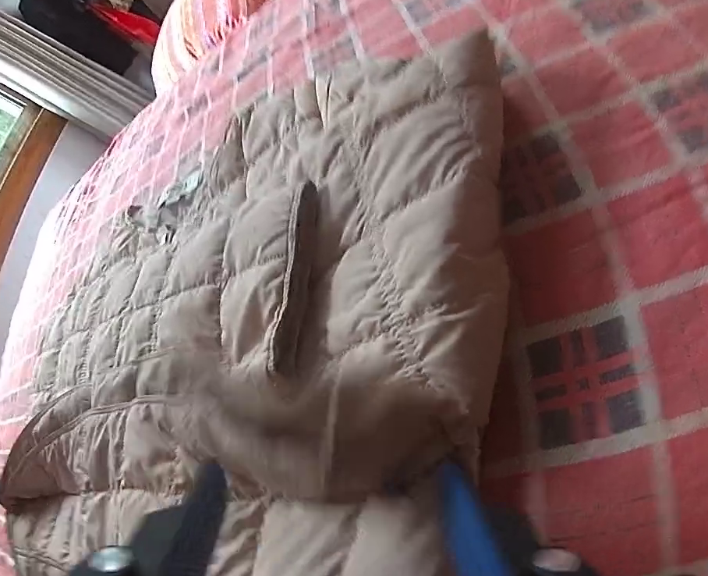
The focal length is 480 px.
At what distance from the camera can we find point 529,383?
0.184m

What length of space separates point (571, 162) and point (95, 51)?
236.3 cm

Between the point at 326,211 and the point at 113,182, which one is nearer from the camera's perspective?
the point at 326,211

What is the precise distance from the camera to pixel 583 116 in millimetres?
220

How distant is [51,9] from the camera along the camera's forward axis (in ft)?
5.399

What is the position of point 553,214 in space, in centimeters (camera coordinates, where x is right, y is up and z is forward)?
(9.2, 3.6, 20.8)

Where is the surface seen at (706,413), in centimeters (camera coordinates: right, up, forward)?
(13.0, -4.1, 13.7)

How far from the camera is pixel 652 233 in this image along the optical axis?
0.178 meters

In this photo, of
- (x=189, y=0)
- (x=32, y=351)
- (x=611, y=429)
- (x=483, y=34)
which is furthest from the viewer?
(x=189, y=0)

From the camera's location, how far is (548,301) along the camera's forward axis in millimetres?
194

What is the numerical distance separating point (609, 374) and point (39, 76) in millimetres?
2176

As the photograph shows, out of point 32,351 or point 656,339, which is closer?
point 656,339

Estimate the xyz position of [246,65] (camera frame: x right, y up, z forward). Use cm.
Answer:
(-12.7, 27.5, 53.0)

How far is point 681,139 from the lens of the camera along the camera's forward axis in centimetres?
18.3

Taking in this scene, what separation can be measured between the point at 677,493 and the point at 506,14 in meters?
0.318

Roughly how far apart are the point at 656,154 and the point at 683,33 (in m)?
0.104

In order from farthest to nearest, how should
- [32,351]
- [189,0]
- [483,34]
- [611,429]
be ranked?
1. [189,0]
2. [32,351]
3. [483,34]
4. [611,429]

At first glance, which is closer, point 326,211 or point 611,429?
point 611,429

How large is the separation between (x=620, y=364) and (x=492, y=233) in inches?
2.97

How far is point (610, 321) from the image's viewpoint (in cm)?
17.5

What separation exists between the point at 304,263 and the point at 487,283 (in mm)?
92

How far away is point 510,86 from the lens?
0.847ft

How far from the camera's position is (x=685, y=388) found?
146 millimetres
